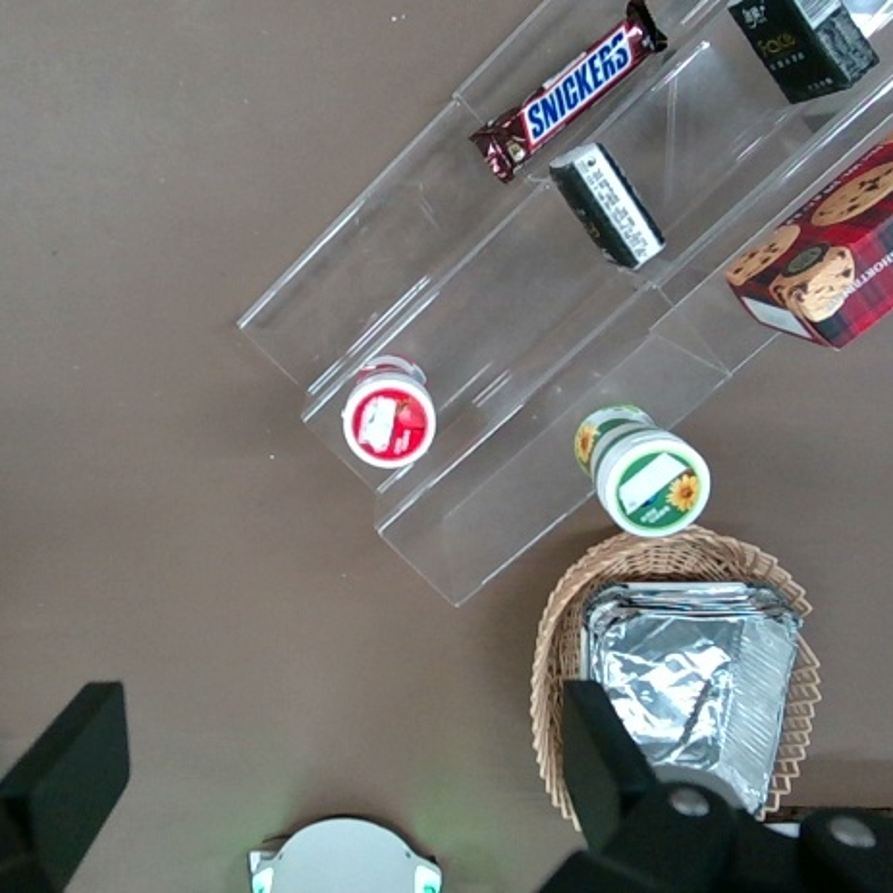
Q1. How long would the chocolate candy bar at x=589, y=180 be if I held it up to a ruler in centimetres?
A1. 7.4 cm

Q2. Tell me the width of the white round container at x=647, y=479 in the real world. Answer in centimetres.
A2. 4.9 cm

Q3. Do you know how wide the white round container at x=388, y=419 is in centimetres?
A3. 5.0 cm

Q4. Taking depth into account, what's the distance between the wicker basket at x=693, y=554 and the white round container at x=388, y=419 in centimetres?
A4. 34.1 cm

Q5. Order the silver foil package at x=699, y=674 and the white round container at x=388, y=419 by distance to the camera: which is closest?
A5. The white round container

